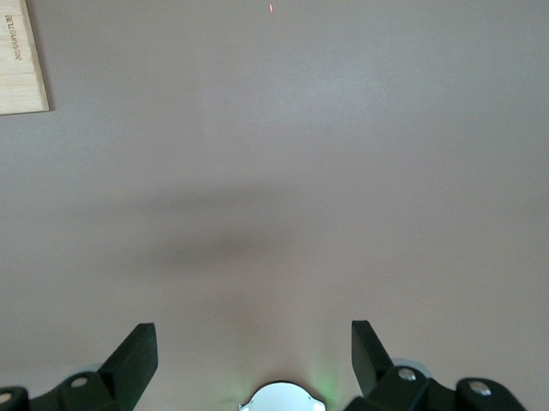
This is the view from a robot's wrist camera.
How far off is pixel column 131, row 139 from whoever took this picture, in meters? 0.608
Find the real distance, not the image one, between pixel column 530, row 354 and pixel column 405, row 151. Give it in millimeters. 519
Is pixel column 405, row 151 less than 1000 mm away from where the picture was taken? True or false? True.
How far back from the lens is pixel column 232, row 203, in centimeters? 63.3
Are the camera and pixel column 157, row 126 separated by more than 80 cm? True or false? False.
